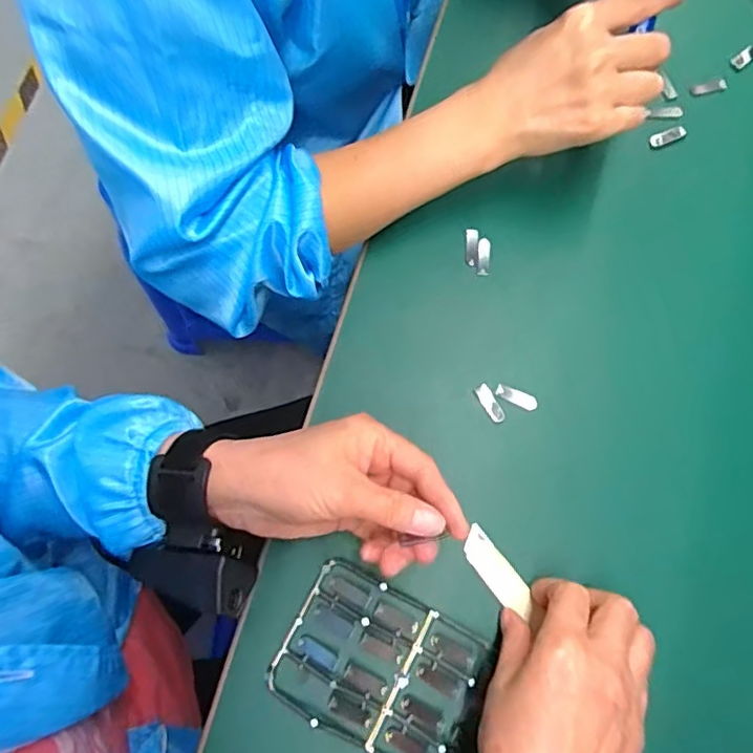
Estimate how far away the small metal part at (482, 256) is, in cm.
45.1
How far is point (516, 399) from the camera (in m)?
0.43
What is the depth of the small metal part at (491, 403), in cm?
42.9
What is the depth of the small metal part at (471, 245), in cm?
45.0
